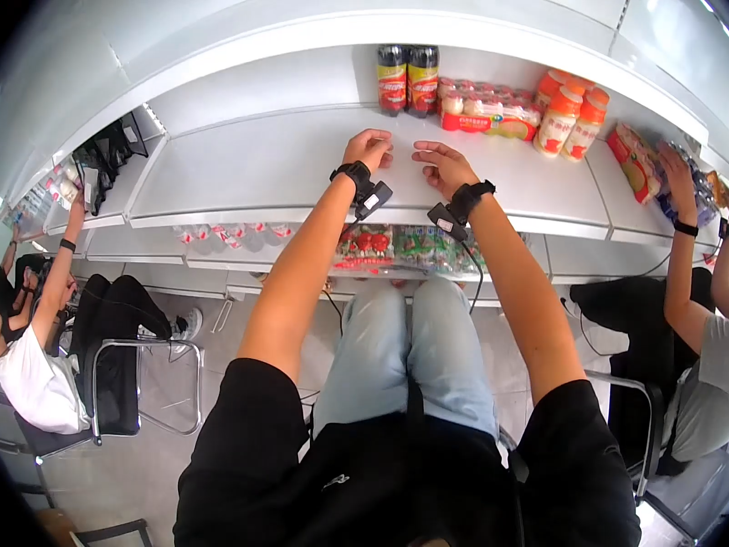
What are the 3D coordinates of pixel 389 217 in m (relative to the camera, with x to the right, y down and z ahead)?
(0.043, -0.096, 0.468)

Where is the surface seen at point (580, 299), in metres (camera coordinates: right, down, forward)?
(0.762, 0.098, 0.775)

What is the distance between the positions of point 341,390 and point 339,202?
36.1 cm

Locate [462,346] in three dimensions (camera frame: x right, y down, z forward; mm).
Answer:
(204, 155, 547)

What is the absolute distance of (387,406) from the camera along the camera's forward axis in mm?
477

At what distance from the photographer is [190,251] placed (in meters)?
0.825

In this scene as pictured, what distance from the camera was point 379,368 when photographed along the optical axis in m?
0.543

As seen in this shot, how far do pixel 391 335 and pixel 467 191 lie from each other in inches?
13.90

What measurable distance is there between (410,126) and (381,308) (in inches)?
16.65

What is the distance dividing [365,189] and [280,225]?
12.22 inches

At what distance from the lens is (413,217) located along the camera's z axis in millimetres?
465

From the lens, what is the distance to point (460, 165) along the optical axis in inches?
15.56

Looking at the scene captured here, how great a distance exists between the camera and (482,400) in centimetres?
50.6

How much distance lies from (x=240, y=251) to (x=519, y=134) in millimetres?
835

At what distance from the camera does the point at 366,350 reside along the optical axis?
57.0 cm

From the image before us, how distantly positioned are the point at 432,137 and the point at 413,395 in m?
0.548

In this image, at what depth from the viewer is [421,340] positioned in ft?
1.931

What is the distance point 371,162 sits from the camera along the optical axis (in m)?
0.434
